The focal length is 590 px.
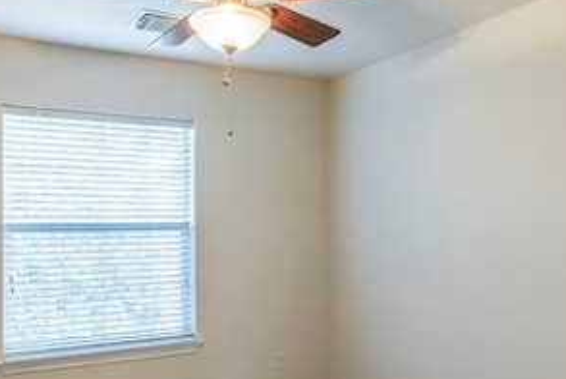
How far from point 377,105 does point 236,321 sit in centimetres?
169

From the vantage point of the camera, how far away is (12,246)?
319 centimetres

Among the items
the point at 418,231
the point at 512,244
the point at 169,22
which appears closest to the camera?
the point at 169,22

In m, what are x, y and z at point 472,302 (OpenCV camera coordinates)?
(1.02, 0.62, 3.18)

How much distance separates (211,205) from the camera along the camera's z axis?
12.6ft

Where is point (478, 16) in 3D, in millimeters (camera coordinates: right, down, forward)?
(972, -849, 3138)

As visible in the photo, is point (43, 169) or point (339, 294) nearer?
point (43, 169)

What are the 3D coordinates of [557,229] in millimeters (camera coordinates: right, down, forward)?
(1275, 197, 2805)

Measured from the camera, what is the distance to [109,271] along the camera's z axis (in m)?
3.47

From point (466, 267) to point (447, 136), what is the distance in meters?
0.74

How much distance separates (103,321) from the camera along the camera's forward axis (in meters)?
3.42

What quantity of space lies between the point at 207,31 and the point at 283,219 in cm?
222

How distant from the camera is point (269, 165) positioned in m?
4.09

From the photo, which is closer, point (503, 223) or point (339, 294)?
point (503, 223)

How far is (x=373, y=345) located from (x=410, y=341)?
0.35 meters

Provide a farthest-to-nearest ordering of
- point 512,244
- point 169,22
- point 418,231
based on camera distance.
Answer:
1. point 418,231
2. point 512,244
3. point 169,22

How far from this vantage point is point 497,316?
3.04m

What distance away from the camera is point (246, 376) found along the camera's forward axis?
12.7 ft

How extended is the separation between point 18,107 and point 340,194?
84.9 inches

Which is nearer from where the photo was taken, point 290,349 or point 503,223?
point 503,223

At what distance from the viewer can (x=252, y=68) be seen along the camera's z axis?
4040mm

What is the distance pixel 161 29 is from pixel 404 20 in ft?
4.17

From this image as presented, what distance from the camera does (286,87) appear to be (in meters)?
4.22
